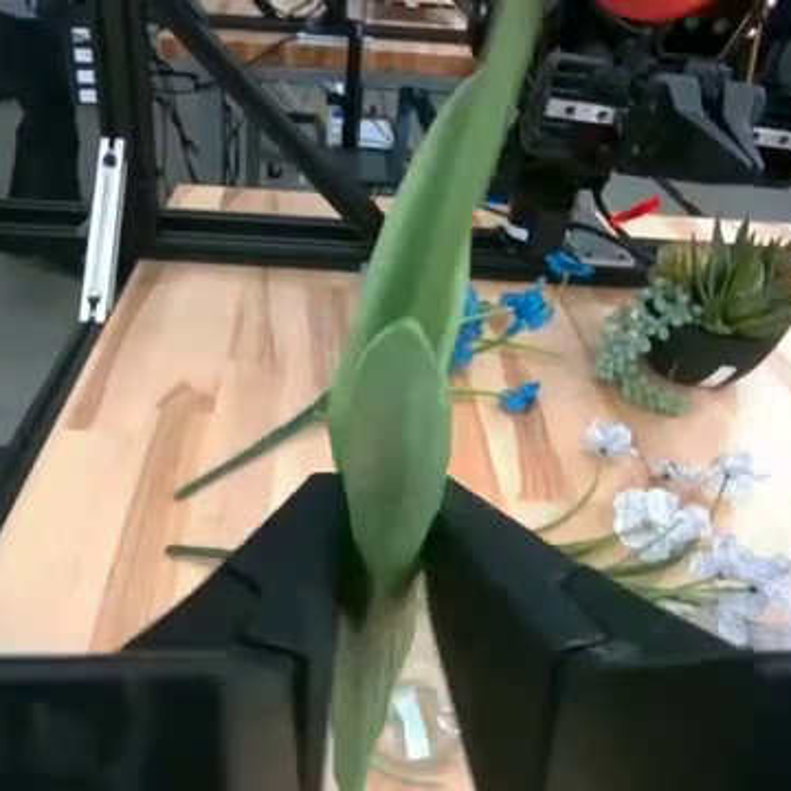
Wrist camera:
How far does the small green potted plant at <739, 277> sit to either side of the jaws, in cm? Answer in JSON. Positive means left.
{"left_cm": -25.0}
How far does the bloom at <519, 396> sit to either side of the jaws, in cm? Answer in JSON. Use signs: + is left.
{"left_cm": -11.8}
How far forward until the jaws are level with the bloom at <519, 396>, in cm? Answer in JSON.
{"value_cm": 36.0}
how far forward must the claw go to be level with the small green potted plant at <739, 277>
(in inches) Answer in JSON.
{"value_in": 14.1}
